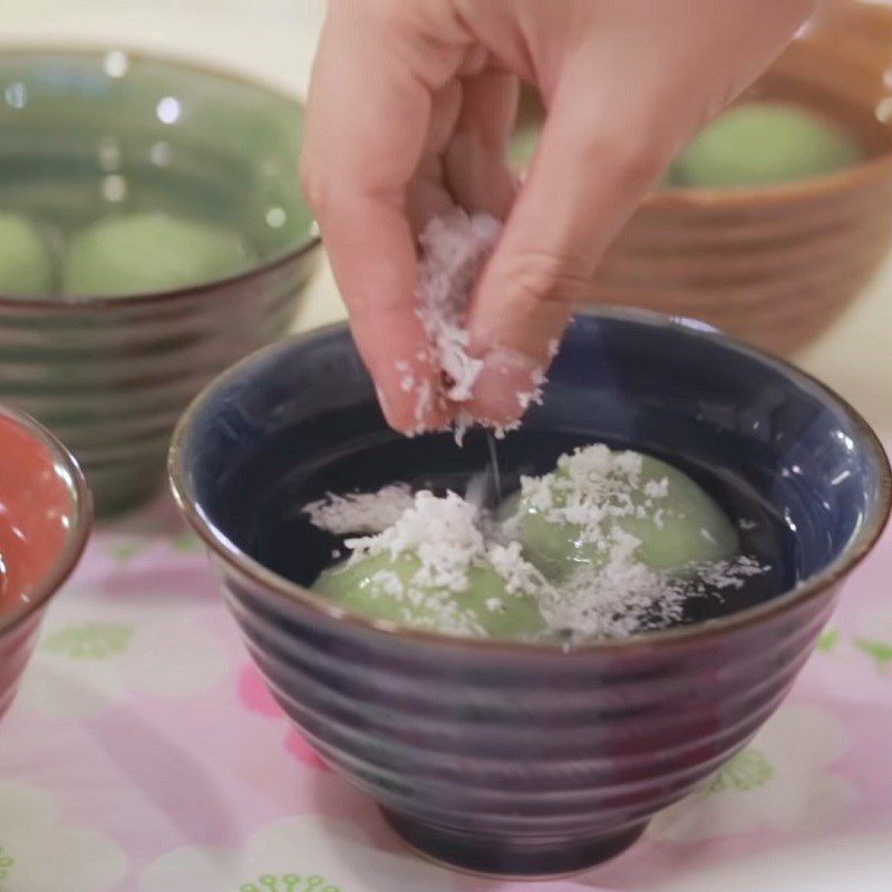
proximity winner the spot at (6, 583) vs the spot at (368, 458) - The spot at (6, 583).
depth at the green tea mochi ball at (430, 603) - 334 mm.
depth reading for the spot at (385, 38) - 332 mm.
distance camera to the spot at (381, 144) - 337 mm.
